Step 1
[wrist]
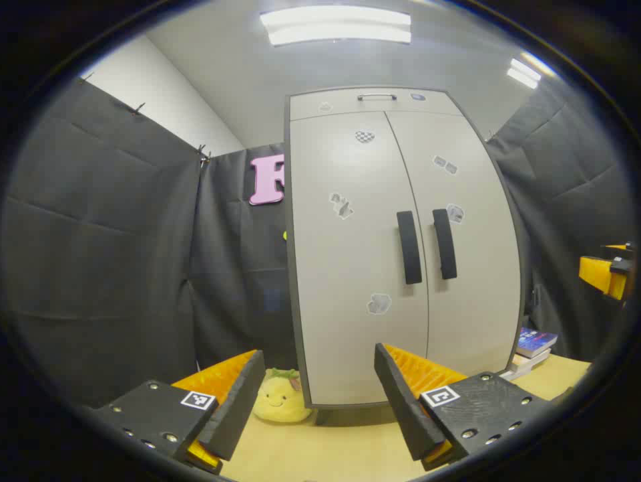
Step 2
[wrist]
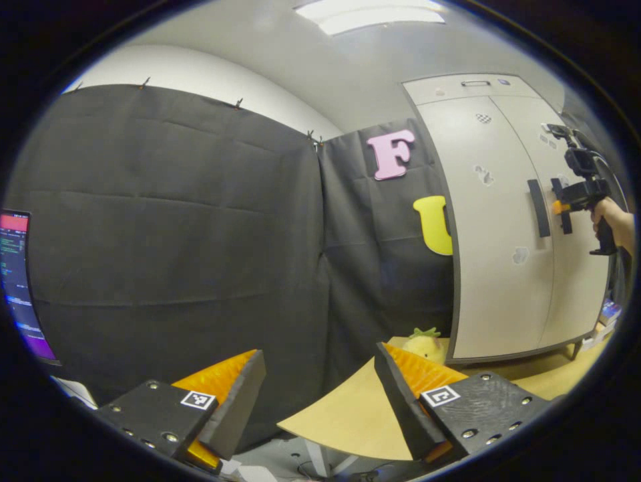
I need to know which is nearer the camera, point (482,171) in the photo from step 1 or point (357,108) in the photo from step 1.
That would be point (482,171) in the photo from step 1.
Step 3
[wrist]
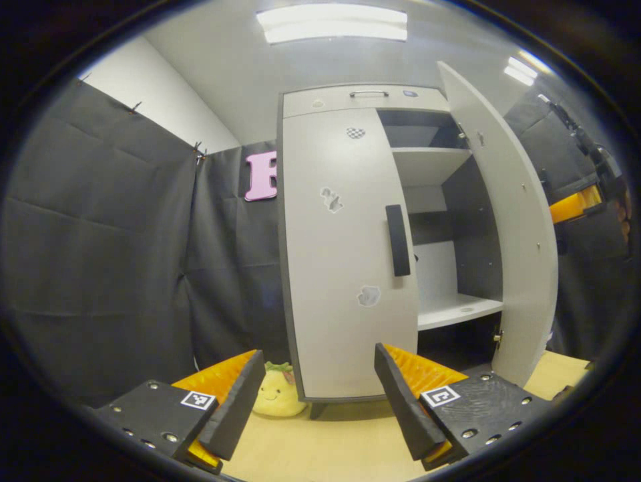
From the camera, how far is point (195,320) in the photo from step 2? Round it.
Close to 56 cm.
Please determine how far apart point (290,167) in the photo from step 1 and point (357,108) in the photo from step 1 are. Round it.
I'd say 26 cm.
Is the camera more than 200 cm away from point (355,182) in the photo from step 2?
nope
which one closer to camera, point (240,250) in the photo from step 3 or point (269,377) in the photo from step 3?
That's point (269,377) in the photo from step 3.
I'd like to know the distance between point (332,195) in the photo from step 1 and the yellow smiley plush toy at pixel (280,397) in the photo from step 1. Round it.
~61 cm
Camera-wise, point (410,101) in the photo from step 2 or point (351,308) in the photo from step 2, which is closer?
I'd say point (410,101) in the photo from step 2.
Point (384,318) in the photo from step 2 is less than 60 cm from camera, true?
nope
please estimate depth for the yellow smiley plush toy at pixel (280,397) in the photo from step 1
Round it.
Depth: 44 cm.
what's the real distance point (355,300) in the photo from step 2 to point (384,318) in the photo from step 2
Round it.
roughly 20 cm
